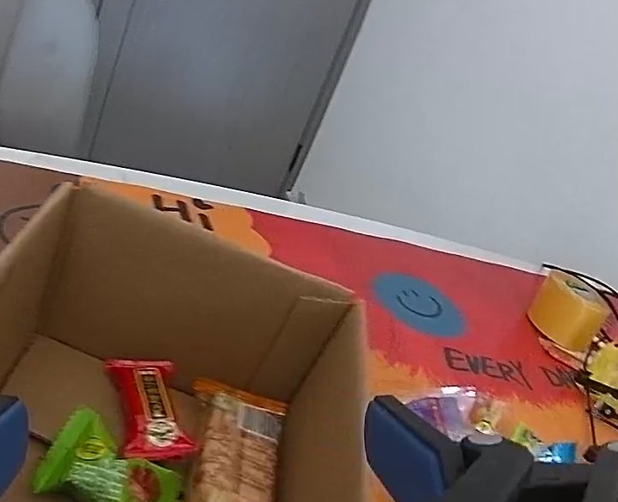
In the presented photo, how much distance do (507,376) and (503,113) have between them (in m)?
0.95

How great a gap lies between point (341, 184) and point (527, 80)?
78.5 cm

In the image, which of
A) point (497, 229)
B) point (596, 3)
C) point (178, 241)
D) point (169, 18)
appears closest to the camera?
point (178, 241)

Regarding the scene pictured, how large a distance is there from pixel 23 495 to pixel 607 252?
103.3cm

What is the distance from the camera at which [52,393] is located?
29.5 cm

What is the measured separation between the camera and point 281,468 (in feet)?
0.99

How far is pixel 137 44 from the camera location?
1.83 m

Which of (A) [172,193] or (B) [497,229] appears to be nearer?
(A) [172,193]

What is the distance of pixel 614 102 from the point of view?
1.06 meters

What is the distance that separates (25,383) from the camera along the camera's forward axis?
290 mm

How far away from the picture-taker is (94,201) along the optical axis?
0.29m

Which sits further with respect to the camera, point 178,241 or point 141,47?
point 141,47

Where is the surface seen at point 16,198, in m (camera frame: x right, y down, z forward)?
(-0.218, -0.040, 0.445)

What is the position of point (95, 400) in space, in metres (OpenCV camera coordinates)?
(-0.106, 0.076, 0.304)

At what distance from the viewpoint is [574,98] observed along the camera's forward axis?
115.5cm

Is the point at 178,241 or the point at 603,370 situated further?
the point at 603,370

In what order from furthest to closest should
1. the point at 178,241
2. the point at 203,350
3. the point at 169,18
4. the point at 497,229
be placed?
the point at 169,18, the point at 497,229, the point at 203,350, the point at 178,241

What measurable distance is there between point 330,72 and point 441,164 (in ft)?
2.32

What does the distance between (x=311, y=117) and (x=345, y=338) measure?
1.91 m

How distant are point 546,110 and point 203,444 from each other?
3.751 ft

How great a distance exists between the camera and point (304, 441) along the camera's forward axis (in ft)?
0.95

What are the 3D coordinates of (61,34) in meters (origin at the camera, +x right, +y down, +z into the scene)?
(-0.351, -0.318, 0.845)

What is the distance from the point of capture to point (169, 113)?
1.99 metres
